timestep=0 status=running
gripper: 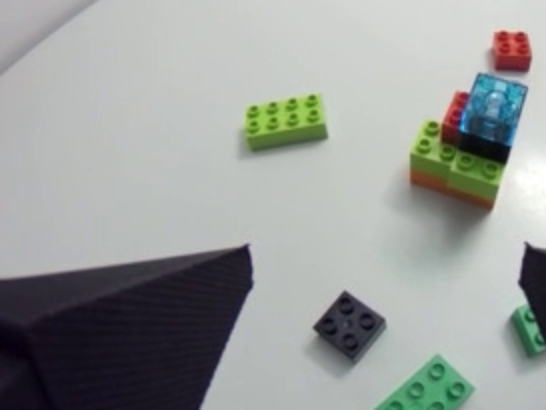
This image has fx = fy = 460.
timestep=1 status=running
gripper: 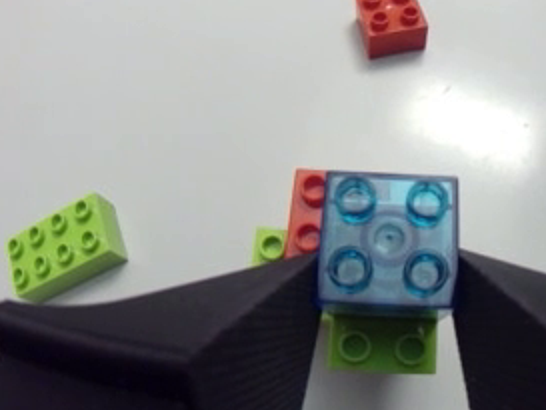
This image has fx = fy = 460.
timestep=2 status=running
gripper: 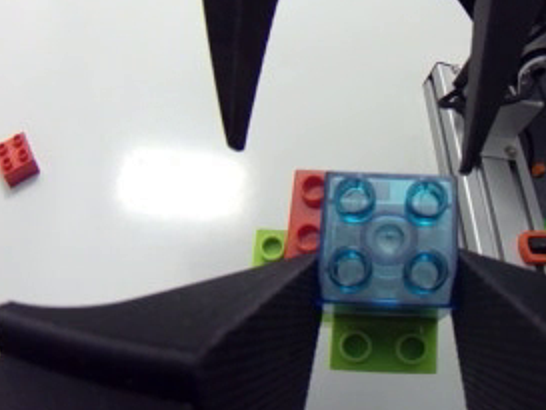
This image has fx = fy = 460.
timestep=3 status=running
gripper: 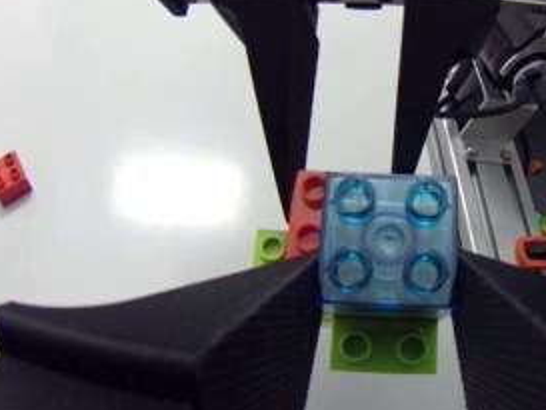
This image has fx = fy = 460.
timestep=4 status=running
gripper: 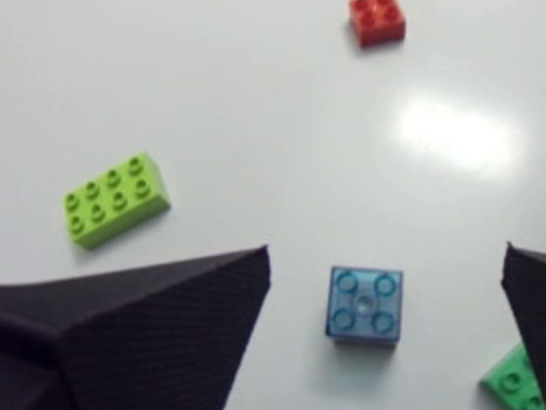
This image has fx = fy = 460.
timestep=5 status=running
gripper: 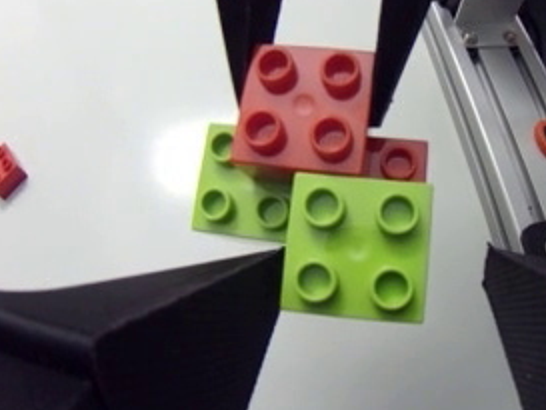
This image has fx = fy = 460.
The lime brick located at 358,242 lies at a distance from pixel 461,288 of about 0.224 m.
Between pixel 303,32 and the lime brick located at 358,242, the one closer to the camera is the lime brick located at 358,242.
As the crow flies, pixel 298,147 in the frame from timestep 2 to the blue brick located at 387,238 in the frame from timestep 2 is 0.309 m.
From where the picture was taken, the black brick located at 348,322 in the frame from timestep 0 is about 0.262 m away.
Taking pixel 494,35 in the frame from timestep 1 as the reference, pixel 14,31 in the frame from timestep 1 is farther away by 0.086 m.
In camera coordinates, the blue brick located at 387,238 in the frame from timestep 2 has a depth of 0.097 m.
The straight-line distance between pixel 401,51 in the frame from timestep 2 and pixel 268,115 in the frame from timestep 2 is 0.192 m.
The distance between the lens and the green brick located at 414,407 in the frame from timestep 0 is 0.228 m.
